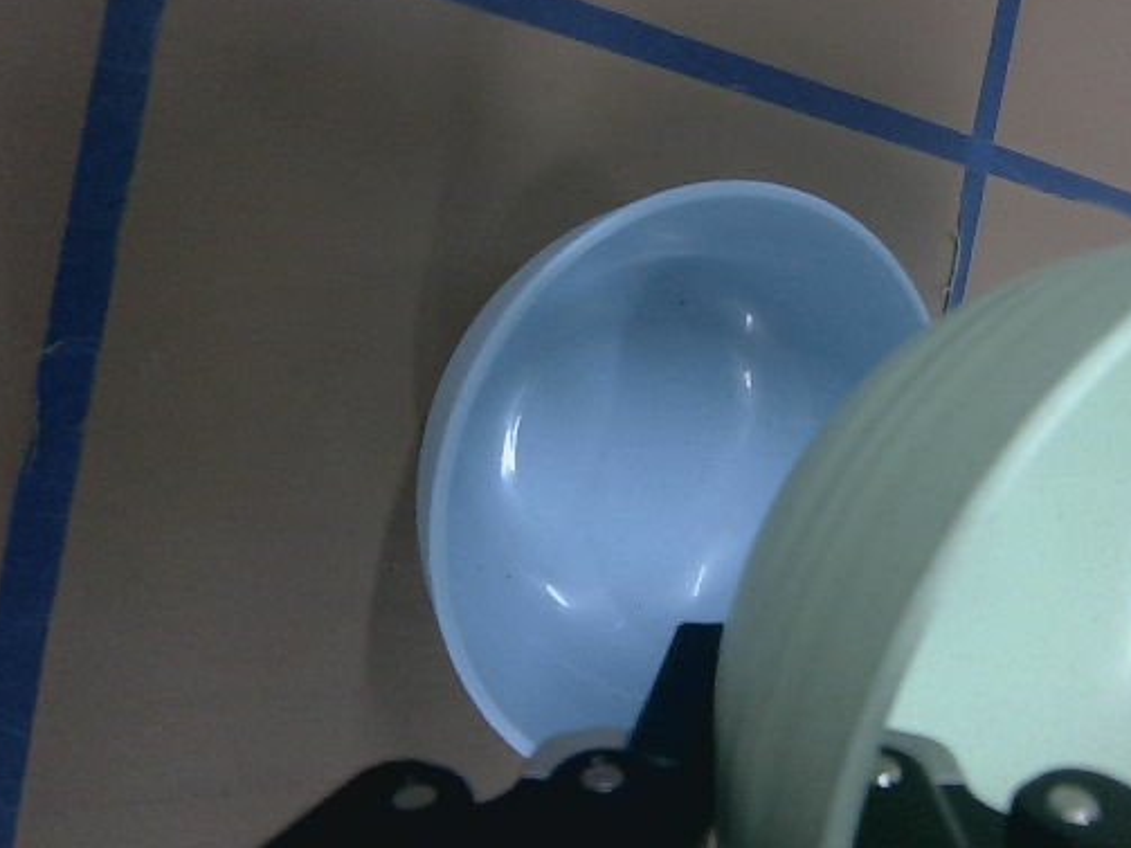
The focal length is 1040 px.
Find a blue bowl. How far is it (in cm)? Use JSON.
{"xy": [648, 441], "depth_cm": 27.0}
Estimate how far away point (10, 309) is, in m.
0.201
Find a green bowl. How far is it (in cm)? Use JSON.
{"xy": [1098, 558], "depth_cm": 16.2}
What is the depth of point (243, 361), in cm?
22.4
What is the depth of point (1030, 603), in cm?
15.9
